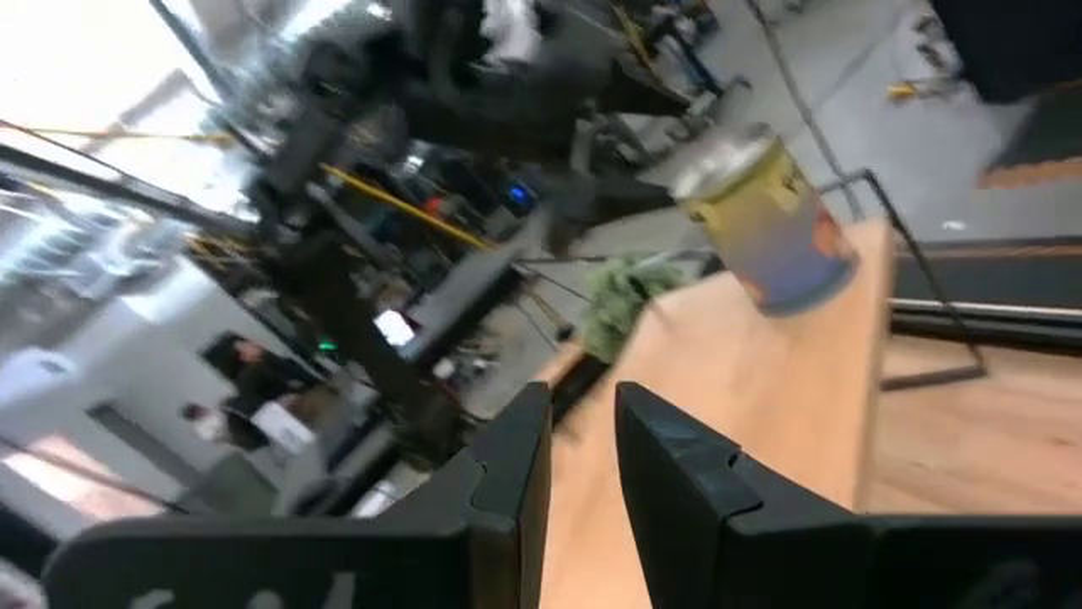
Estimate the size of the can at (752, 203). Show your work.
Physical span ≈ 11.7 cm
Endpoints: (708, 144), (825, 300)
Span in pixels = sqrt((825 - 708)^2 + (300 - 144)^2) = 195 px
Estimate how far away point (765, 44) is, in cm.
457.7
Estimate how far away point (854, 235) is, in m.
0.350
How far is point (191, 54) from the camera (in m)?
3.306
